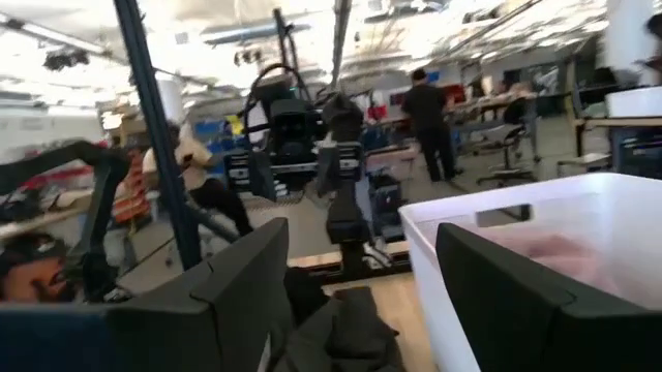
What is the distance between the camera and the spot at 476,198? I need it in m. I'd estimate 0.47 meters.
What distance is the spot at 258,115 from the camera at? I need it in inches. It's roughly 17 inches from the lens.
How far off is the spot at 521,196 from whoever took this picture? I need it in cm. Looks like 47 centimeters.
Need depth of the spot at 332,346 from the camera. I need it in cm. It's roughly 41 centimeters from the lens.
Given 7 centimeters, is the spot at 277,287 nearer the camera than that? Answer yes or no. No
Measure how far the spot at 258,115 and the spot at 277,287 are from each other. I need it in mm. That's roughly 377 millimeters.
